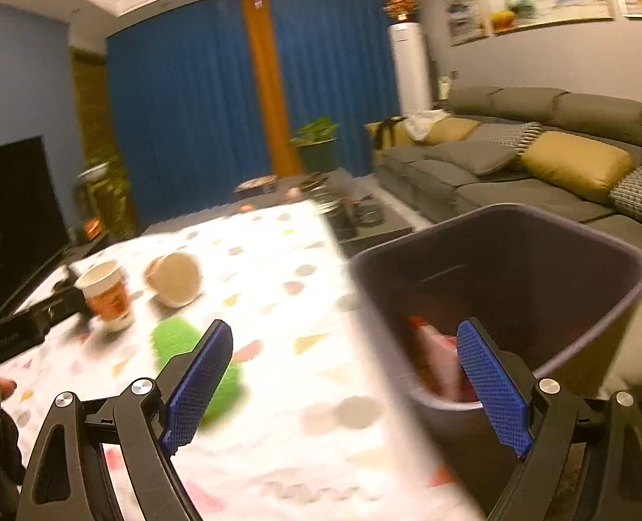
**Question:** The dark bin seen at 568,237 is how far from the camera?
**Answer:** About 23.3 cm.

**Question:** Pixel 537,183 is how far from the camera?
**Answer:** About 124.9 cm.

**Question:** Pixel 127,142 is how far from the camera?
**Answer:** About 273.3 cm.

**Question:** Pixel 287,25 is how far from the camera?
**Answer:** About 251.1 cm.

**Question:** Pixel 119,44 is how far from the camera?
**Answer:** About 221.9 cm.

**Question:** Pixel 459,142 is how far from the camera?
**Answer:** About 172.8 cm.

